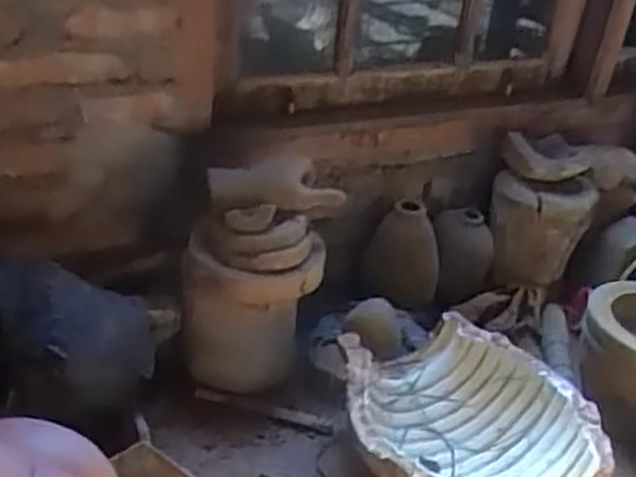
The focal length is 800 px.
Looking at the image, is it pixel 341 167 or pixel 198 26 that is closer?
pixel 198 26

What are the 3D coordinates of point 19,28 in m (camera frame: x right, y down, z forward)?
(-0.375, -0.261, 1.034)

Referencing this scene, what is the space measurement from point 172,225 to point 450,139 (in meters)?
0.503

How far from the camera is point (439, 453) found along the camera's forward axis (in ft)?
3.663

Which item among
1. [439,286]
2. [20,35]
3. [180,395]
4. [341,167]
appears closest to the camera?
[20,35]

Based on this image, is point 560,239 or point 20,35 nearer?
point 20,35

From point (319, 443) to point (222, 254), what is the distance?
30.8 cm

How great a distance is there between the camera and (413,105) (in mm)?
1422

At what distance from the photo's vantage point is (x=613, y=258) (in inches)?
57.55

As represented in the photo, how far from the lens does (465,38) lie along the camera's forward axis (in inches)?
64.79

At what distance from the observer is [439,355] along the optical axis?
117.9 cm

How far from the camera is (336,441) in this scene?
1149mm

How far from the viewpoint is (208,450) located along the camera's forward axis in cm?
111.5

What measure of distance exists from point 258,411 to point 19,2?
638 mm

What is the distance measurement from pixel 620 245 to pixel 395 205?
439 mm

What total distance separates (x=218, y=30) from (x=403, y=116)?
13.85 inches

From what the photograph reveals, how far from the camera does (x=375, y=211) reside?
1.352m

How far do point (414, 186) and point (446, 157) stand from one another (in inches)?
2.86

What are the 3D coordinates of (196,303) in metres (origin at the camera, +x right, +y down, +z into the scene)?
(-0.174, 0.095, 1.146)

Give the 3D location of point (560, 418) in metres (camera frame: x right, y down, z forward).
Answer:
(0.325, 0.243, 1.061)

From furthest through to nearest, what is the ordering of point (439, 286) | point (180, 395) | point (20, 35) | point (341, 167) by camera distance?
point (439, 286) > point (341, 167) > point (180, 395) > point (20, 35)

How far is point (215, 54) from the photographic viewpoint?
1.239m

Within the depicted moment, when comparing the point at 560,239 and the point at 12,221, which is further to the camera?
the point at 560,239
